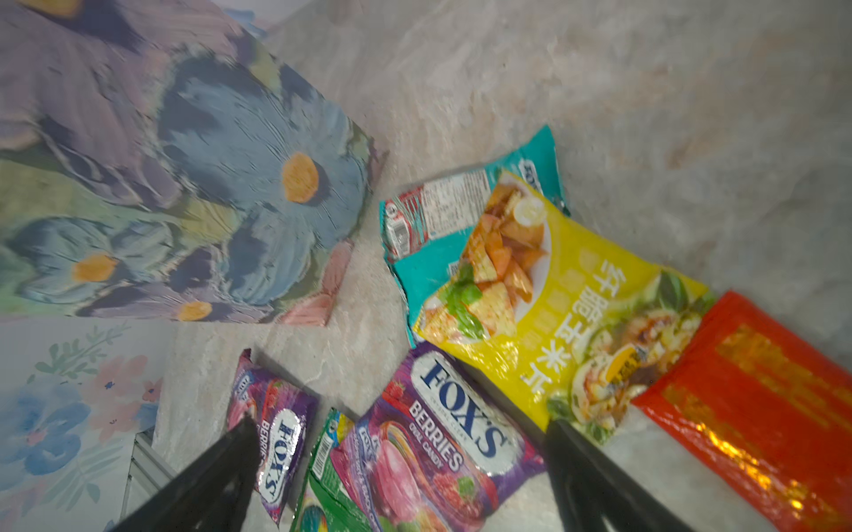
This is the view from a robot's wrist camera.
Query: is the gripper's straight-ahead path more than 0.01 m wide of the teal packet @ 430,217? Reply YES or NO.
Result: YES
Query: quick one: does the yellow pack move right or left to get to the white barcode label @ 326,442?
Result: left
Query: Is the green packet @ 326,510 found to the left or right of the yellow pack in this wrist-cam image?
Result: left
